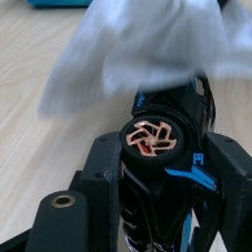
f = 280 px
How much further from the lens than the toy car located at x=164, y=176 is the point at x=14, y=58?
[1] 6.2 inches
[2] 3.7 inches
1
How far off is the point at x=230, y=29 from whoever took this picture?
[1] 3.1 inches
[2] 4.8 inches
2
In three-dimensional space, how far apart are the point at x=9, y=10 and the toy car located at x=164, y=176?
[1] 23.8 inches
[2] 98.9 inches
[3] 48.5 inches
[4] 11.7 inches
4
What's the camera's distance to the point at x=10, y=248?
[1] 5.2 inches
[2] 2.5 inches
2
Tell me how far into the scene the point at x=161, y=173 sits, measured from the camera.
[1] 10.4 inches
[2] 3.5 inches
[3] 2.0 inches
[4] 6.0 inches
2
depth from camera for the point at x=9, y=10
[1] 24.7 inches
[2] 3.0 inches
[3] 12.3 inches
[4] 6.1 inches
3
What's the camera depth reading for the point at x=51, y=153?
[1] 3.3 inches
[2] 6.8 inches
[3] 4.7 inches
2
